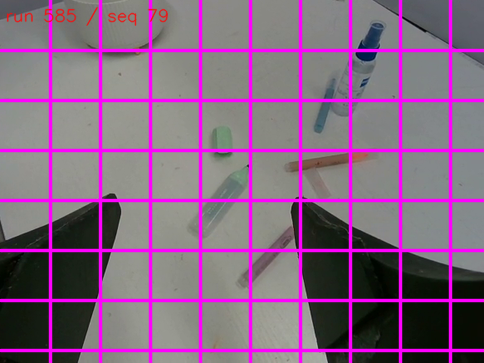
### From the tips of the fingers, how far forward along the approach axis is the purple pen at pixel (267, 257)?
About 5.9 cm along the axis.

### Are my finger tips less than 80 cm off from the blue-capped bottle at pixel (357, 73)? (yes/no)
Yes

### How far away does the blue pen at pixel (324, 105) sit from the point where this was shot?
I'd say 45.2 cm.

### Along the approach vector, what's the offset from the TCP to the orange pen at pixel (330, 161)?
Estimated 17.8 cm.

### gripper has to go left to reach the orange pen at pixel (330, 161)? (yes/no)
No

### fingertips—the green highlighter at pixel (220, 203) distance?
21.5 cm.

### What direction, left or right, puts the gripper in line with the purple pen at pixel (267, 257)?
For the purple pen at pixel (267, 257), it's right.

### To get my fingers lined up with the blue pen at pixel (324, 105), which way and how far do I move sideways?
Approximately 15.2 cm right.

